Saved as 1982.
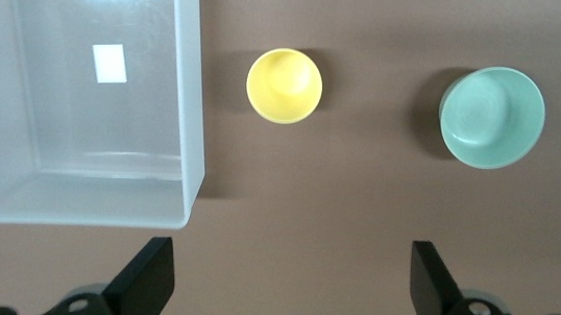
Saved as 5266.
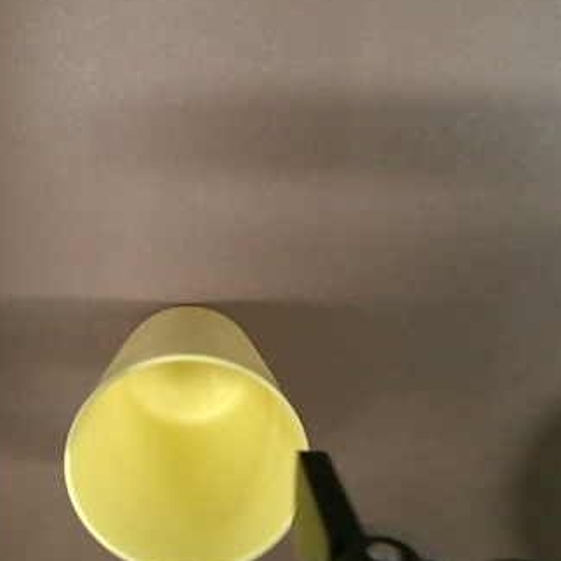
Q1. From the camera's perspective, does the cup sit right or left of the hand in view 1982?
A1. Right.

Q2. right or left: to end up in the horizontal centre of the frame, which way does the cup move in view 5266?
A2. Right.

